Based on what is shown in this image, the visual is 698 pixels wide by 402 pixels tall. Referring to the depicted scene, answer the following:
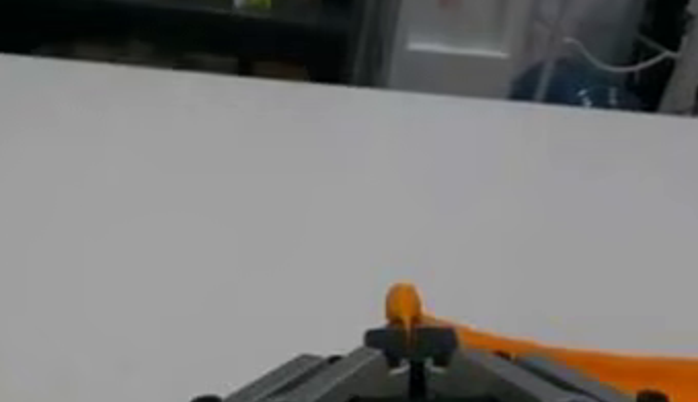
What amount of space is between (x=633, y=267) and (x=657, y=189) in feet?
0.31

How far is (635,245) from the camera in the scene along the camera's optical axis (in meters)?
0.36

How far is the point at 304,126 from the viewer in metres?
0.42

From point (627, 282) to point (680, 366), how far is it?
0.186ft

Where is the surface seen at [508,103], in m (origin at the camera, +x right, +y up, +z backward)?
(0.117, 0.072, -0.488)

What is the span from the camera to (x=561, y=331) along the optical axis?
29.8 cm

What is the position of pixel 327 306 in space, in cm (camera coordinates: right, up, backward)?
(-0.9, -4.5, -29.1)

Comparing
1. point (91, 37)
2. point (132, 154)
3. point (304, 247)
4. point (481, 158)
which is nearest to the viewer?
point (304, 247)

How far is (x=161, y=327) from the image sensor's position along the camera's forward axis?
27.1cm

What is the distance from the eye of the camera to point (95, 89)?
1.379 feet

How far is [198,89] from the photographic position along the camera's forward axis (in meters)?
0.44

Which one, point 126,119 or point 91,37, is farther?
point 91,37

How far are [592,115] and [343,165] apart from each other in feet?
0.70

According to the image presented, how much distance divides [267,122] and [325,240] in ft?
0.39

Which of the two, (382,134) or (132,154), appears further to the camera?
(382,134)

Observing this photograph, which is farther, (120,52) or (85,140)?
(120,52)

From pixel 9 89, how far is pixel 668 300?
15.23 inches

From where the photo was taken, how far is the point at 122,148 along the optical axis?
0.37 meters

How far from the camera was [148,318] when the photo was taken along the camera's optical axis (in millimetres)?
273

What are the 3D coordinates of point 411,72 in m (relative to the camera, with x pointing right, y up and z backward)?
(0.143, 0.292, -1.519)

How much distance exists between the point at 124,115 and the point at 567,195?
0.27m

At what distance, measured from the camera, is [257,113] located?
1.391 feet

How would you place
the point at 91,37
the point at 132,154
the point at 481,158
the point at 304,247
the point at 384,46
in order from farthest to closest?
the point at 91,37
the point at 384,46
the point at 481,158
the point at 132,154
the point at 304,247
